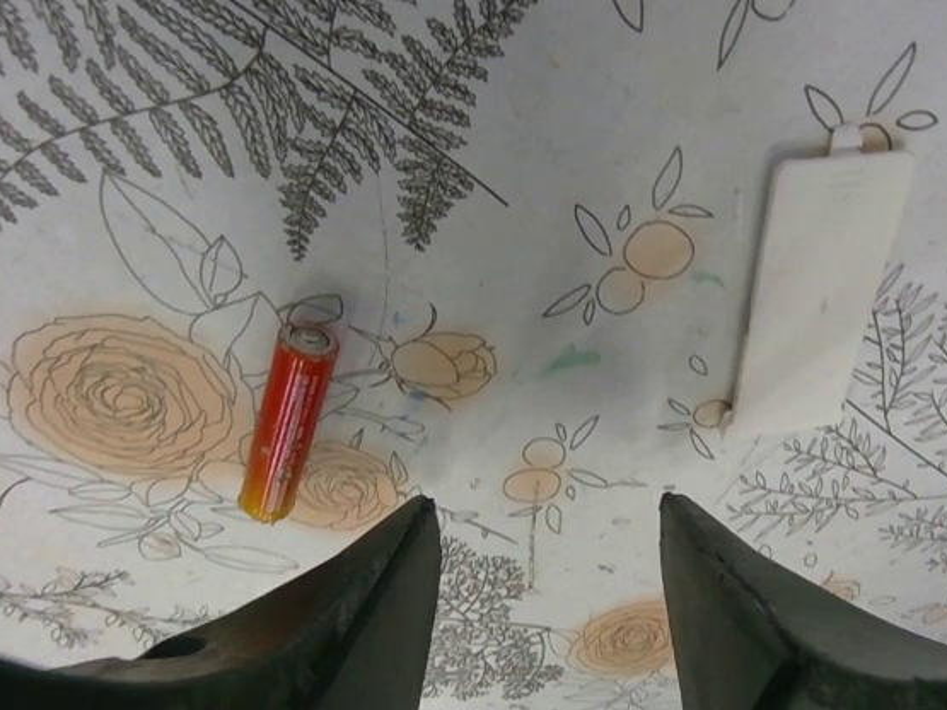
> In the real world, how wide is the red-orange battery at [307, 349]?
Around 1.0 centimetres.
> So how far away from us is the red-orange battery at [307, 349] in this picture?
Around 12.9 centimetres.
